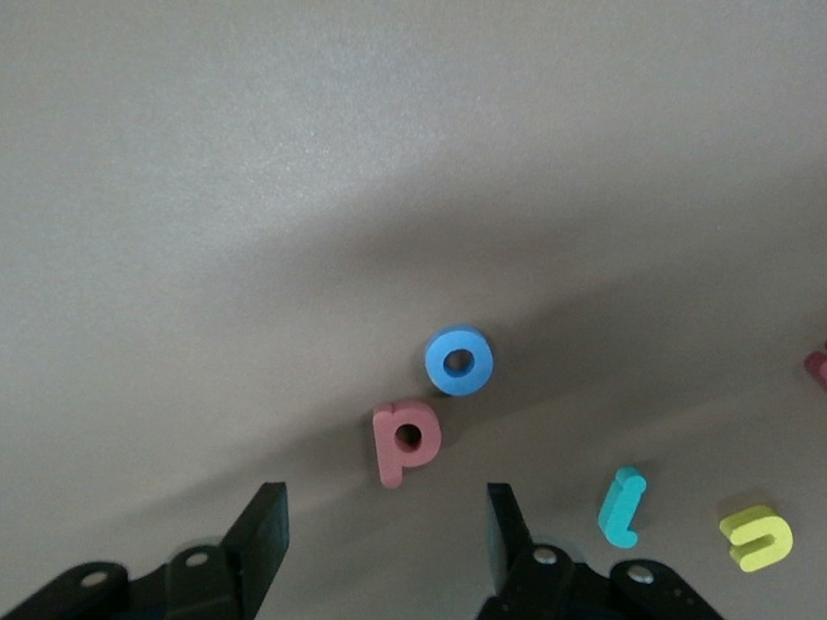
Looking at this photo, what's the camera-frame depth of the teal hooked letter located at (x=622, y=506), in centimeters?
Depth: 19.7 cm.
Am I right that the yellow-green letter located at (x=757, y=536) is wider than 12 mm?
Yes
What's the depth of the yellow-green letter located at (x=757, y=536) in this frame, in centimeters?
20.3 cm.
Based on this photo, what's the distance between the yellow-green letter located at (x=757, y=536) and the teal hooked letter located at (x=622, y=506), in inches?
Looks like 2.4 in.
